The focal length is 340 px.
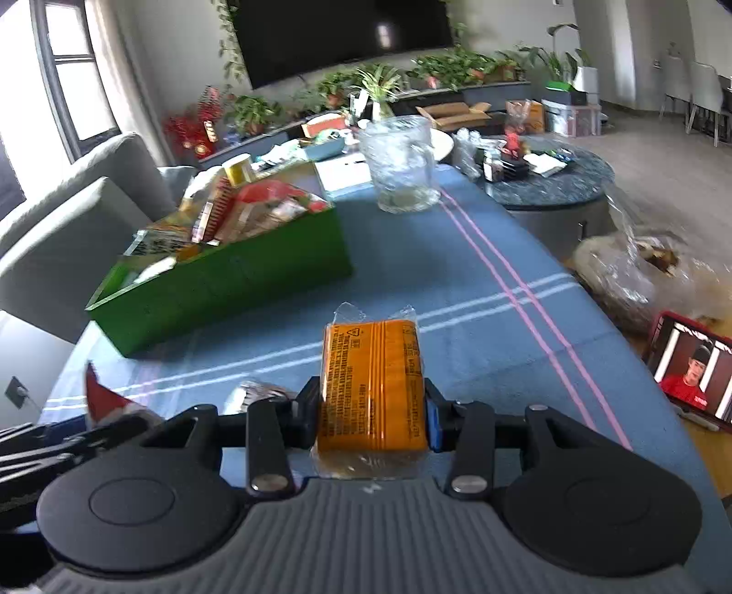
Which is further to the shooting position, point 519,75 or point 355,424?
point 519,75

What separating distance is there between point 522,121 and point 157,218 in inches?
99.14

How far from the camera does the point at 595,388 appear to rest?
0.525 feet

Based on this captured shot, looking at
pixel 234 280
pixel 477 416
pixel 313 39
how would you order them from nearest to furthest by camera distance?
pixel 477 416 < pixel 234 280 < pixel 313 39

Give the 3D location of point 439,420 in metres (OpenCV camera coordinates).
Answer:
(0.019, 0.033, 0.091)

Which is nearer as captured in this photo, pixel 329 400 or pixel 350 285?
pixel 329 400

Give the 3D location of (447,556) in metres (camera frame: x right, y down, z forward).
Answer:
(0.012, 0.038, 0.040)

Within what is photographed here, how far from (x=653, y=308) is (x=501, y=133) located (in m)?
2.46

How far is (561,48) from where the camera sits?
2053mm

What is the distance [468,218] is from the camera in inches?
13.33

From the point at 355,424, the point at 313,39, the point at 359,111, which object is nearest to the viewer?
the point at 355,424

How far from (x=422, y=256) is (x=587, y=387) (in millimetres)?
186

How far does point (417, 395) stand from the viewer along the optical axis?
109mm

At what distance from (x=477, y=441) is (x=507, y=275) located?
210 mm

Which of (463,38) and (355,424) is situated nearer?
(355,424)

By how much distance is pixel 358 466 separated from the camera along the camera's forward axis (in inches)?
4.00

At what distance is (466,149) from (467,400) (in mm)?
930

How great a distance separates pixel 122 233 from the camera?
1.729 ft

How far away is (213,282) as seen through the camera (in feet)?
0.90

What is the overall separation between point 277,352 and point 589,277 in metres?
0.34

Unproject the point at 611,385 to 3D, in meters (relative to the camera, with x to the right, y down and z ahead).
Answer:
(0.140, 0.047, 0.158)

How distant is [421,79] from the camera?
2170mm

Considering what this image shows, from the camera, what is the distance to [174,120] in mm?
1924
